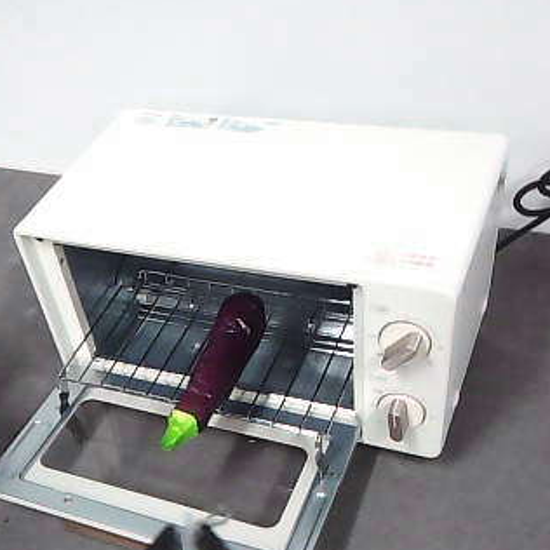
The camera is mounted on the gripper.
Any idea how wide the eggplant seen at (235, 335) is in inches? 1.5
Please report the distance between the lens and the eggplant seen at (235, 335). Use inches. 25.7
